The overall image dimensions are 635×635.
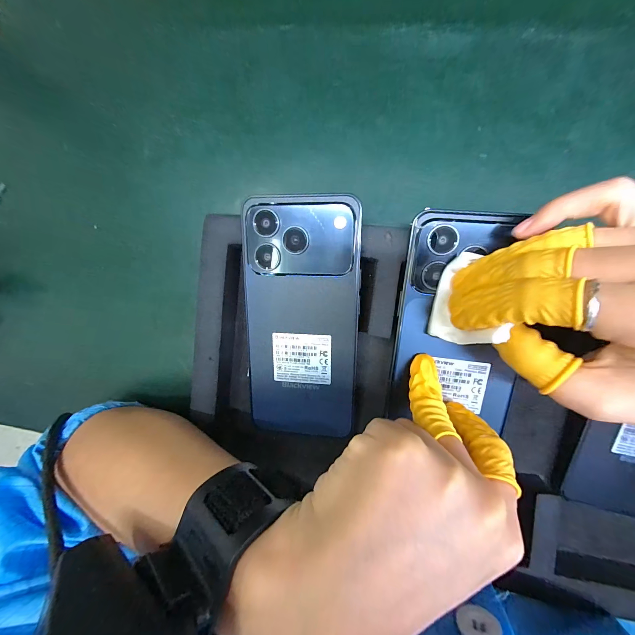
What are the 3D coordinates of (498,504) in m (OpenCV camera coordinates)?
(0.064, 0.066, 0.100)

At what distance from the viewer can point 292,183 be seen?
0.711 feet

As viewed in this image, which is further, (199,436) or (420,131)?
(420,131)

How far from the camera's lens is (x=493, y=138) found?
0.20 m

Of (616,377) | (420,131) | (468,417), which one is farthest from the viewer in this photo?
(420,131)

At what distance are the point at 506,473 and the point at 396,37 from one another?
27.6 cm

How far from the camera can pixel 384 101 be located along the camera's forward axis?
0.20 metres

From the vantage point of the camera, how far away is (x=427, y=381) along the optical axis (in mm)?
165

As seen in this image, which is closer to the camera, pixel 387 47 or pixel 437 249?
pixel 437 249

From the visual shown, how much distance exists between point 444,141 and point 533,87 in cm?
6.3

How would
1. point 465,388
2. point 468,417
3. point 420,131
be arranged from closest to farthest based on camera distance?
point 468,417 → point 465,388 → point 420,131

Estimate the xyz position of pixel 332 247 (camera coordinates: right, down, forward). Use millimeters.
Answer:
(9, -43, 174)

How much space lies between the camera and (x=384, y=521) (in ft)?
0.31

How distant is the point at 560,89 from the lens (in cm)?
18.8

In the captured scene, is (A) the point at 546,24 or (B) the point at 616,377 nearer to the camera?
(B) the point at 616,377

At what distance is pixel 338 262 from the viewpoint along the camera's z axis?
17.5 cm

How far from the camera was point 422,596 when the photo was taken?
0.09 m

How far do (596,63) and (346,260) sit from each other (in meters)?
0.21

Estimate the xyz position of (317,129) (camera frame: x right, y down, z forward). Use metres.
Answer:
(0.000, -0.141, 0.213)

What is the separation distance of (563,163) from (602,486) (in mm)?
213

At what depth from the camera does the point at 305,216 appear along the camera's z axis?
172 millimetres

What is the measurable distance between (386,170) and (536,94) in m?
0.11

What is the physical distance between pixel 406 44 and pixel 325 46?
0.06m
